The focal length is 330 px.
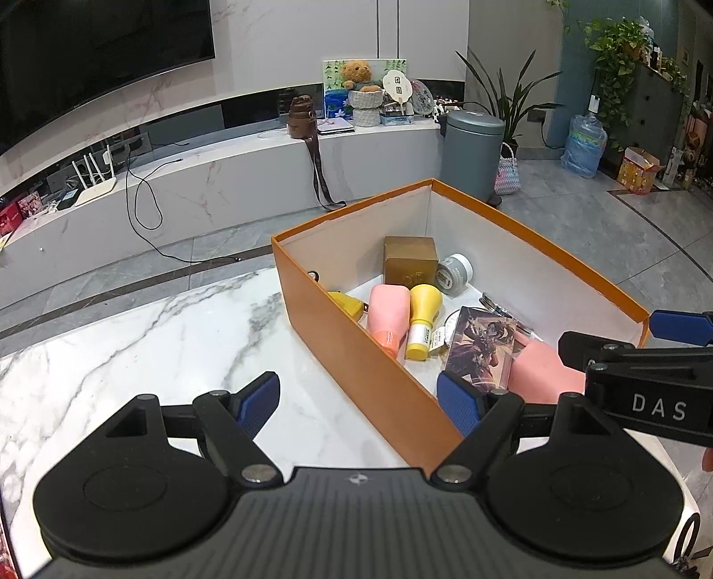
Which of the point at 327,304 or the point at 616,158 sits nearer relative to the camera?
the point at 327,304

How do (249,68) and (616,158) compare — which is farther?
(616,158)

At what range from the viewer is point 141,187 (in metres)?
1.02

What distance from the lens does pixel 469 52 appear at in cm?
128.4

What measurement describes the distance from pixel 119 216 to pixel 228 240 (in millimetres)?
491

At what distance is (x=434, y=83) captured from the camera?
1377 millimetres

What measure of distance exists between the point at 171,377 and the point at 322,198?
114.2 centimetres

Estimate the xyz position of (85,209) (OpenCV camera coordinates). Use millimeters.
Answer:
(-1088, -353, 957)

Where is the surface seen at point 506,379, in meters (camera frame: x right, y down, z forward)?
(0.128, 0.070, 0.260)

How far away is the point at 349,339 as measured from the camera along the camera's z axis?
0.24 meters

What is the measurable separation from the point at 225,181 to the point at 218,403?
4.114ft

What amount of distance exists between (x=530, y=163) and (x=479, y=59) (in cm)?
81.2

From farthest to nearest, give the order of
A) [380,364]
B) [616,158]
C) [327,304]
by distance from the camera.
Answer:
1. [616,158]
2. [327,304]
3. [380,364]

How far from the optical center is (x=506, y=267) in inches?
13.66

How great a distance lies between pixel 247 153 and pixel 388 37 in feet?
2.76

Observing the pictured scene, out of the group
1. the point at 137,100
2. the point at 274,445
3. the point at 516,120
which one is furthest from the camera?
the point at 516,120

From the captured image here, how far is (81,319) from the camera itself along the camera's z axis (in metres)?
0.93

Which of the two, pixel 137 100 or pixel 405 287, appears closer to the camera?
pixel 405 287

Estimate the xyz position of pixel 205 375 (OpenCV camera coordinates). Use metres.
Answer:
(-0.163, 0.083, 0.321)

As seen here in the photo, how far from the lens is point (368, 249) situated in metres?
0.38

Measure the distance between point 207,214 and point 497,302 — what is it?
1.18 m

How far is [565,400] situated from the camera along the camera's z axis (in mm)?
86

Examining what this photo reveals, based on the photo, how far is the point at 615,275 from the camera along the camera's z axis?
1.05 meters
